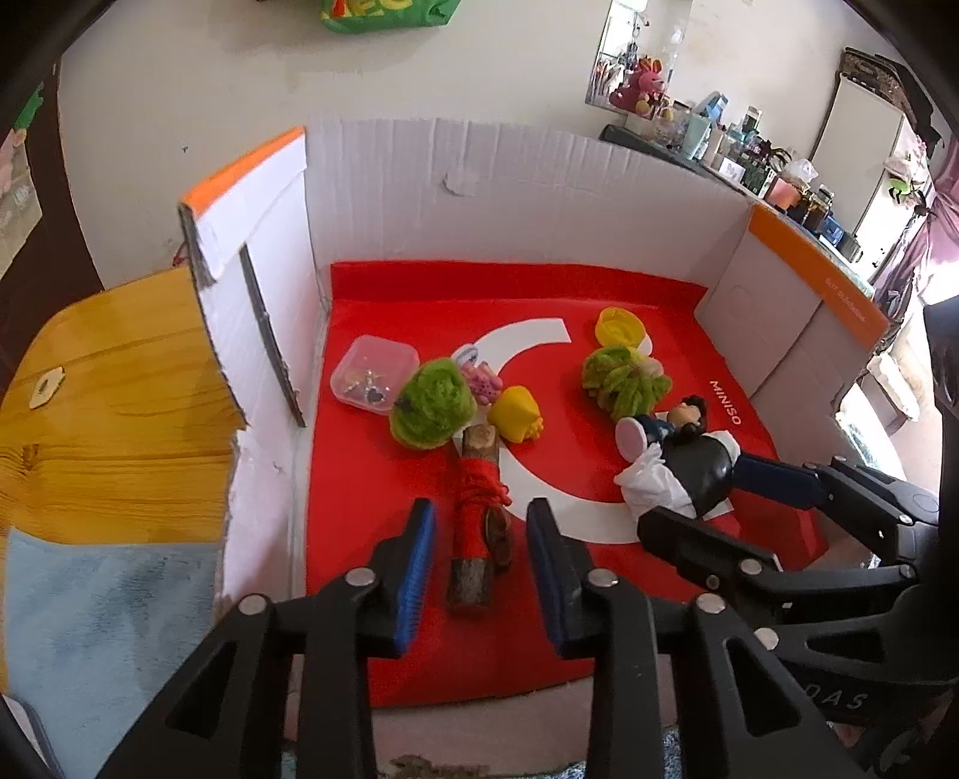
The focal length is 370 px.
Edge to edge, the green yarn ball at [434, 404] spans 3 centimeters.
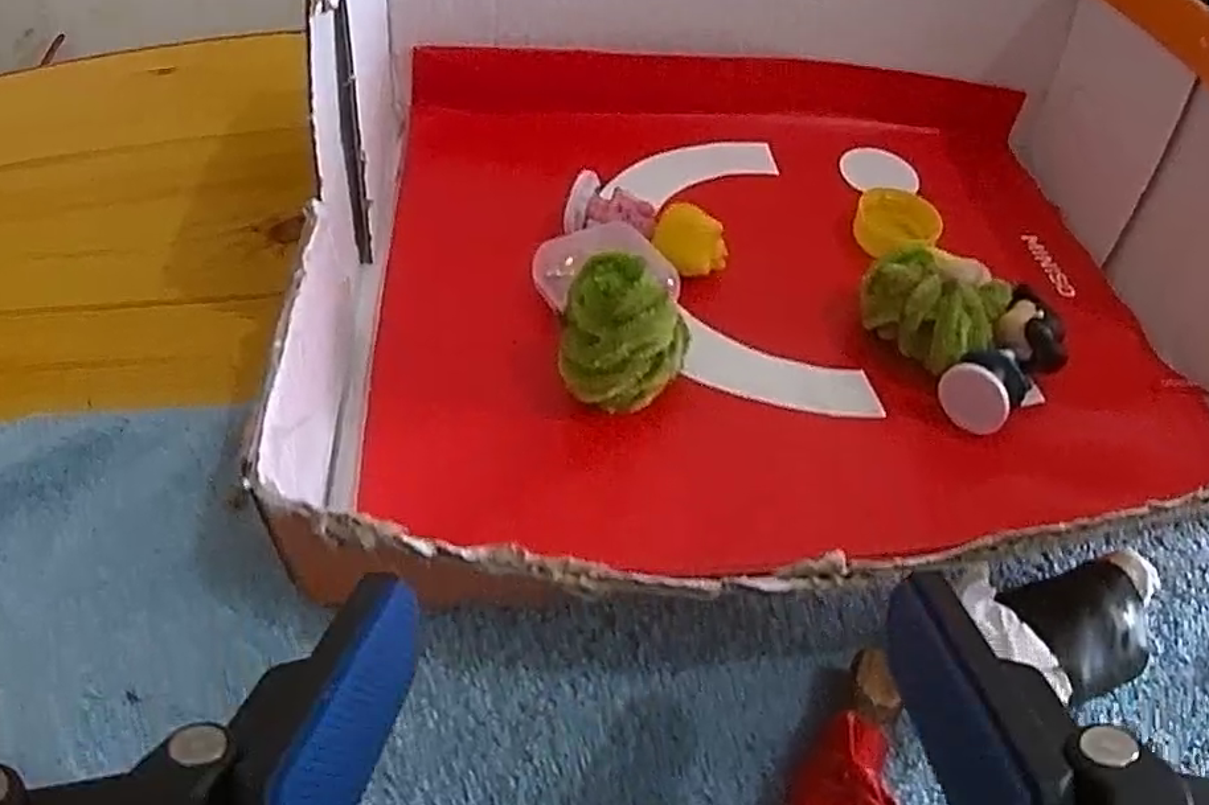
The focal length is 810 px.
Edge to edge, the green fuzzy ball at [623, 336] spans 3 centimeters.
